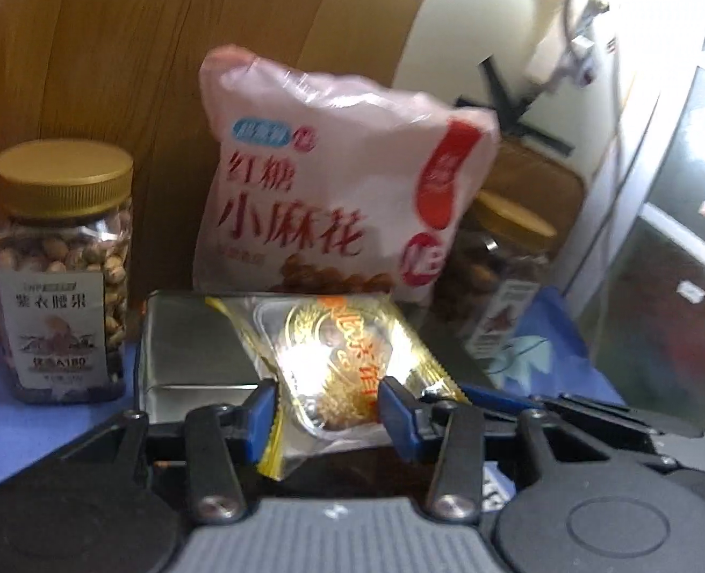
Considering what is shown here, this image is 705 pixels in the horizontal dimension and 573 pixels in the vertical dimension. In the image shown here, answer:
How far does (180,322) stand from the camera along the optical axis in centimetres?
20.1

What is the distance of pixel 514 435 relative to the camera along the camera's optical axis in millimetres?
89

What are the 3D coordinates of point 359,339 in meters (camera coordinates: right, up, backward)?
(0.003, -0.027, -0.200)

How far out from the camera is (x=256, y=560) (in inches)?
1.89

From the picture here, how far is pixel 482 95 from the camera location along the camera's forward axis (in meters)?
0.351

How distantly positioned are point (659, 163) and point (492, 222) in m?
0.362

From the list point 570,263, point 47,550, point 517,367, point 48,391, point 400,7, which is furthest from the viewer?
point 570,263

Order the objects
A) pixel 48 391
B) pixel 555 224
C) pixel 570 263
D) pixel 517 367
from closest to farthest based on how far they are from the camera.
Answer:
pixel 48 391 → pixel 517 367 → pixel 555 224 → pixel 570 263

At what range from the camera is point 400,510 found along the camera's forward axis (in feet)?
0.201

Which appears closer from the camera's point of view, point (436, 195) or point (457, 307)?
point (436, 195)

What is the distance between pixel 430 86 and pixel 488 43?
8.3 cm

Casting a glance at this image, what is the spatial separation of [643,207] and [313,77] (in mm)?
512

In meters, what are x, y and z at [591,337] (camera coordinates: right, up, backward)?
(0.379, -0.078, -0.548)

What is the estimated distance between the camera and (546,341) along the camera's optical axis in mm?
461

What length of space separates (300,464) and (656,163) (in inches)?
23.89

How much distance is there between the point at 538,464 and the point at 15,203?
0.769 ft

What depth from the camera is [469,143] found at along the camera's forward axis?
301mm

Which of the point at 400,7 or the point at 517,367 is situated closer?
the point at 400,7

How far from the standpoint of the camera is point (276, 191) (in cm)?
24.3

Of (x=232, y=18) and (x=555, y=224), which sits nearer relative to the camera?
(x=232, y=18)

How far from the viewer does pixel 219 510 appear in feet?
0.187

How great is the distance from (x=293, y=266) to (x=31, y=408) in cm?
20.7

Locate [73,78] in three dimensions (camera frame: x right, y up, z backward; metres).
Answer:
(-0.179, 0.137, -0.187)
